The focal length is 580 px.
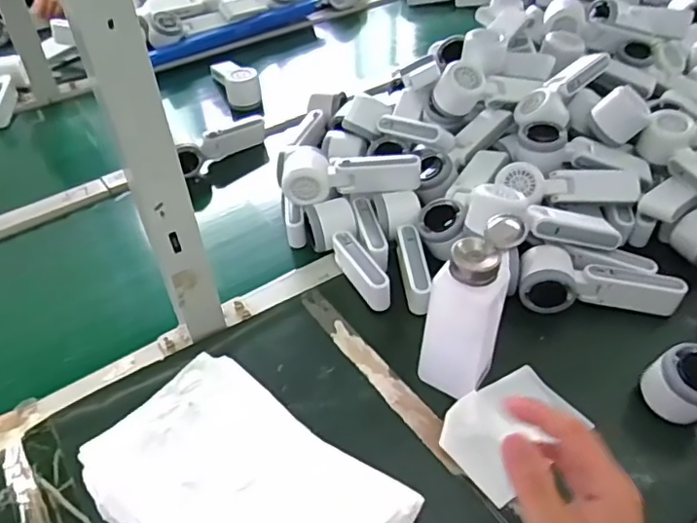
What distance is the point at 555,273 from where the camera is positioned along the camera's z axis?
0.605 meters

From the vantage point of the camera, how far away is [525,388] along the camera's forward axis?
0.552m

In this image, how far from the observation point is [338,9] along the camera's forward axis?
1.296 meters

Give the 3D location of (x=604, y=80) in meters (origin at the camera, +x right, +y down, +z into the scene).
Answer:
(0.365, -0.258, 0.832)

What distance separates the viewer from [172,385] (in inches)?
19.70

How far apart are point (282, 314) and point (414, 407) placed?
0.179 m

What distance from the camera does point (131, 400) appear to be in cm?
54.9

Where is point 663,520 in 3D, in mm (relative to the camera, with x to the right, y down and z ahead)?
(263, 216, 486)

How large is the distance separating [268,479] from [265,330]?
19.3 cm

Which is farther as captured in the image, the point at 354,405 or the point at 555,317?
the point at 555,317

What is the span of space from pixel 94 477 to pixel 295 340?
0.230 metres

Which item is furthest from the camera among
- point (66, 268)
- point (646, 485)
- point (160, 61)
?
point (160, 61)

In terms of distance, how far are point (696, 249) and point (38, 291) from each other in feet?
2.531

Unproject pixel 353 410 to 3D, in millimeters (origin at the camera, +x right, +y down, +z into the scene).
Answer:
(5, 142, 554)

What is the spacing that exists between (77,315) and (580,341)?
0.577 m

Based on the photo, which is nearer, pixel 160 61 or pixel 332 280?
pixel 332 280

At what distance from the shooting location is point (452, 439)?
52.1cm

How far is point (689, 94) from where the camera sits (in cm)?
83.7

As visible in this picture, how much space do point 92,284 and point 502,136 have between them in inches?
22.02

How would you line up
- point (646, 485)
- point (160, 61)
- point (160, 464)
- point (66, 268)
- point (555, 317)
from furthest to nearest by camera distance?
1. point (160, 61)
2. point (66, 268)
3. point (555, 317)
4. point (646, 485)
5. point (160, 464)

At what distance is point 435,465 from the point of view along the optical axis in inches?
20.14

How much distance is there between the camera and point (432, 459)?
1.692ft
